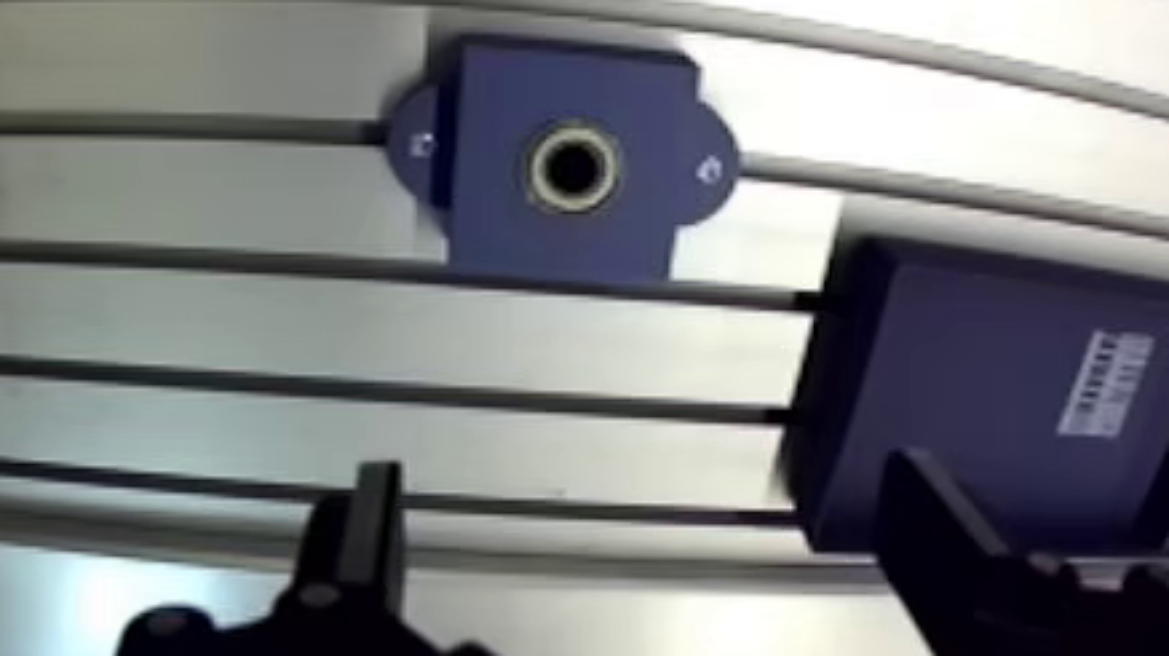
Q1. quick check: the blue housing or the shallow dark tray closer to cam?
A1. The blue housing

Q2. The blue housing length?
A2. Roughly 12 cm

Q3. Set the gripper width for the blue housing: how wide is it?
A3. Roughly 8 cm

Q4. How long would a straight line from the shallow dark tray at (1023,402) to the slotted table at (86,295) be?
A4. Roughly 38 cm

